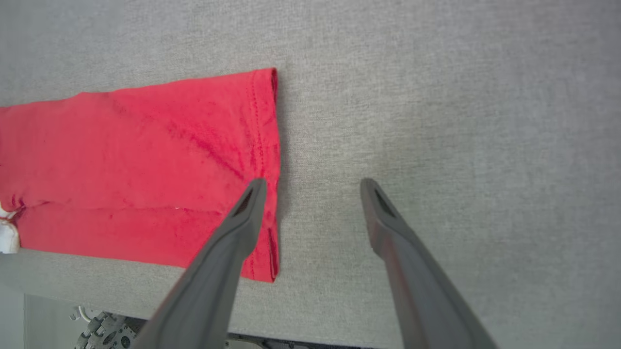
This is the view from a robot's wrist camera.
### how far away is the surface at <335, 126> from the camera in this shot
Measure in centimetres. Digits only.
15.8

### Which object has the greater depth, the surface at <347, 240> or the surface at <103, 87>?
surface at <103, 87>

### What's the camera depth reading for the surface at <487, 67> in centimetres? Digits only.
14.0

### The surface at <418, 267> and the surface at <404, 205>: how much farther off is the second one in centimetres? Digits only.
8.3

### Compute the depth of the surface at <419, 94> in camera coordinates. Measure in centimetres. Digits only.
14.7

